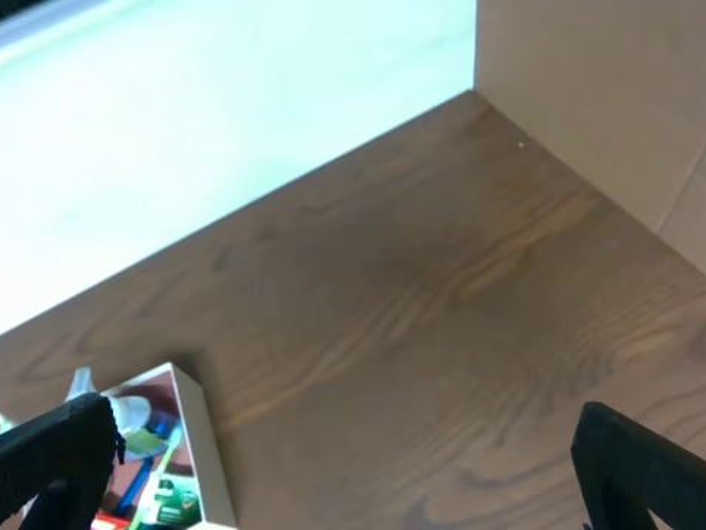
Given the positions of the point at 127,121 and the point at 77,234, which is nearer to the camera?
the point at 127,121

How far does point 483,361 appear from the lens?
0.608 m

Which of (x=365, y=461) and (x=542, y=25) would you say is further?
(x=542, y=25)

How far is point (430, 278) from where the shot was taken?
0.685 meters

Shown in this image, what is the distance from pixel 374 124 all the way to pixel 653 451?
31.76 inches

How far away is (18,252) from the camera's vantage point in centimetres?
67.1

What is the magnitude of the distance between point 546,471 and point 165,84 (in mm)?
652

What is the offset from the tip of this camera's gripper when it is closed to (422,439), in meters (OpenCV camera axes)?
(0.085, 0.172, 0.474)

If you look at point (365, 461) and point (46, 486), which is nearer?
point (46, 486)

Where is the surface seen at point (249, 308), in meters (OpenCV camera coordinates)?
(-0.156, 0.065, 0.711)

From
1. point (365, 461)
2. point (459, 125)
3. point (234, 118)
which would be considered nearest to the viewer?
point (365, 461)

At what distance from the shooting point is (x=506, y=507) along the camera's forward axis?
517 millimetres

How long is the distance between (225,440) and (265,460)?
2.40 inches

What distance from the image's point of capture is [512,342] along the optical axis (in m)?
0.614

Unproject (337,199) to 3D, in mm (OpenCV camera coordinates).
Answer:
(-27, -109, 799)

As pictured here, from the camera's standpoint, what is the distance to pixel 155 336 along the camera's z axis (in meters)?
0.711

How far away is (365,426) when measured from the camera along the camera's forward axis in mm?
588

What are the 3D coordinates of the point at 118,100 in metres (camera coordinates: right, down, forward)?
(-0.297, -0.208, 0.591)

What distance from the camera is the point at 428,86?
833 millimetres

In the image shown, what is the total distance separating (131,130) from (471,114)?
562 mm

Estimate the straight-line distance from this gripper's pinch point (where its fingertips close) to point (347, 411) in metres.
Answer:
0.529

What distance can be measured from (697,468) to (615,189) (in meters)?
0.710

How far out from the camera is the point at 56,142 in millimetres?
588

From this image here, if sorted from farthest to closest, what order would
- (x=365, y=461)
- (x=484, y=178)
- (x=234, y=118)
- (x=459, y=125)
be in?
(x=459, y=125), (x=484, y=178), (x=234, y=118), (x=365, y=461)

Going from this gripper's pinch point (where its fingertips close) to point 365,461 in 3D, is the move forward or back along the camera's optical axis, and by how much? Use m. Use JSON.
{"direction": "forward", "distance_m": 0.471}

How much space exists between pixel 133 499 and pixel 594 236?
70.1 cm

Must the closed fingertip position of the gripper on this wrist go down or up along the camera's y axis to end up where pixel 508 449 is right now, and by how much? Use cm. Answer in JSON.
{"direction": "down", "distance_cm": 17.6}
